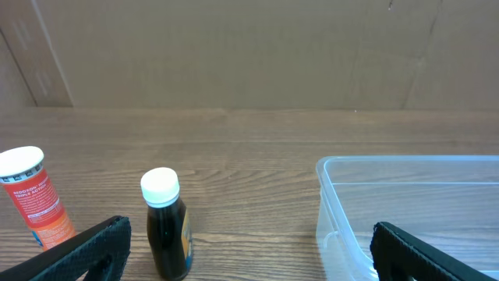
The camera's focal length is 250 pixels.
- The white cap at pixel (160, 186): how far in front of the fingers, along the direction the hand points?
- About 0.094 metres, forward only.
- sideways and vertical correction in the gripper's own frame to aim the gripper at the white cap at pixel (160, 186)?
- It's 0.071 metres to the left and 0.048 metres down.
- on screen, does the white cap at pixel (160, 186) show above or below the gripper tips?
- The white cap at pixel (160, 186) appears above the gripper tips in the image.
